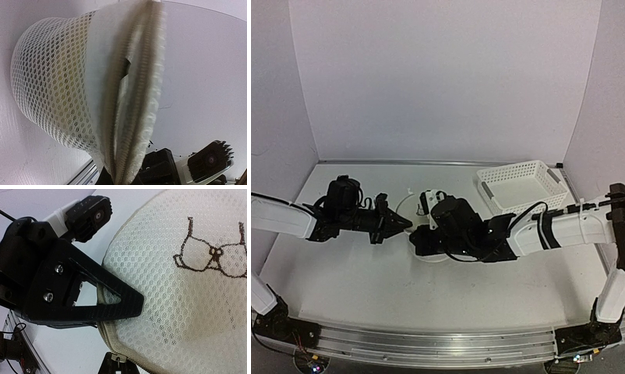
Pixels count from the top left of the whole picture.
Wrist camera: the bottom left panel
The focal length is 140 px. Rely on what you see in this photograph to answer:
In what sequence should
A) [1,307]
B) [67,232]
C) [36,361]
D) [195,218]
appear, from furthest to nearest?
[1,307] → [36,361] → [67,232] → [195,218]

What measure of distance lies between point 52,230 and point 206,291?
0.118 meters

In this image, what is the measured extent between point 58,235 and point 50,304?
73mm

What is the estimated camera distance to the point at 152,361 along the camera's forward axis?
84mm

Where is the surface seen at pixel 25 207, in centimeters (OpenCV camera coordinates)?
(-34.4, -26.8, 38.8)

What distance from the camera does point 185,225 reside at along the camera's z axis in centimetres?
10.0

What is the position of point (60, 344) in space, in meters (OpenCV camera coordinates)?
(-0.150, 0.150, 0.298)

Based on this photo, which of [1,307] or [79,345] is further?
[1,307]

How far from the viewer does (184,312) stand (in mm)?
87

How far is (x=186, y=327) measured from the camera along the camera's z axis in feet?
0.275

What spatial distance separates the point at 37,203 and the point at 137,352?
1.875 feet

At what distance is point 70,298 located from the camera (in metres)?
0.116

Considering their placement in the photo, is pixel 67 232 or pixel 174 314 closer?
pixel 174 314

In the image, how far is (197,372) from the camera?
0.234 ft

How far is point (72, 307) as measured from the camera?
9.1 cm

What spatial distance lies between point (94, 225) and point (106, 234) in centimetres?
23.2

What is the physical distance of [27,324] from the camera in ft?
1.298
